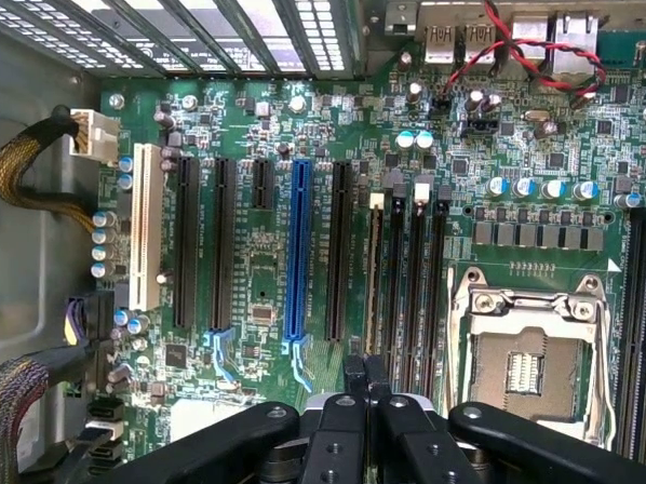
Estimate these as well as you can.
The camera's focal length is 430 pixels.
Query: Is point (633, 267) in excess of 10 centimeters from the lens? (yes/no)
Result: Yes.
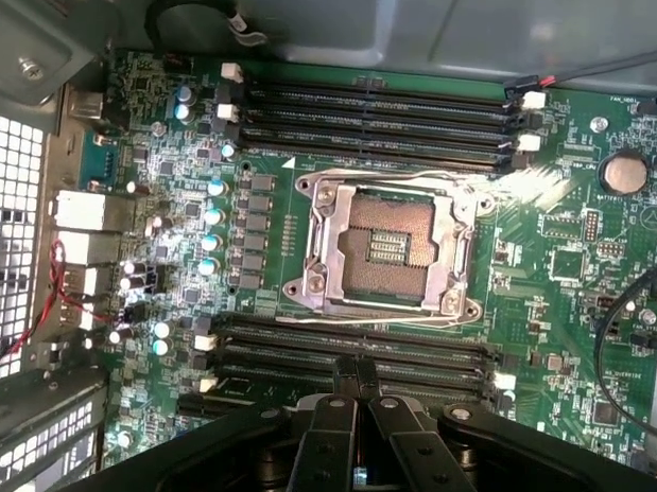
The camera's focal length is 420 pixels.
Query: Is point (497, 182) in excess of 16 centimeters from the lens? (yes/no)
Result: Yes.
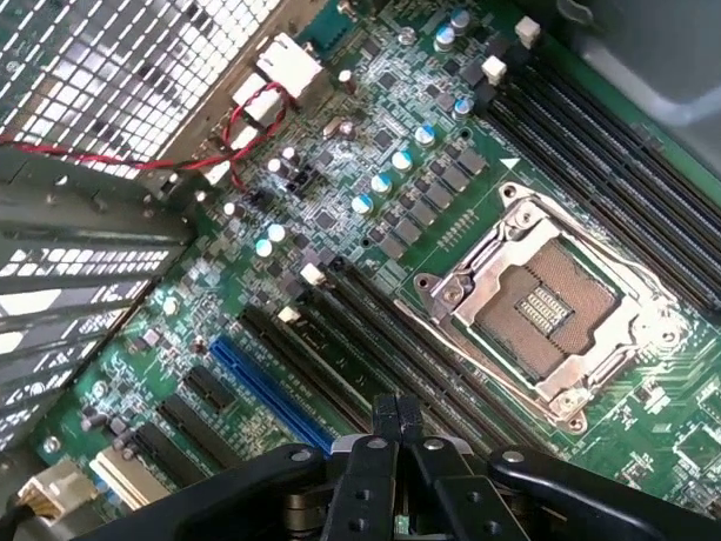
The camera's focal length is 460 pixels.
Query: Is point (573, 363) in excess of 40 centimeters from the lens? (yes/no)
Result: No.
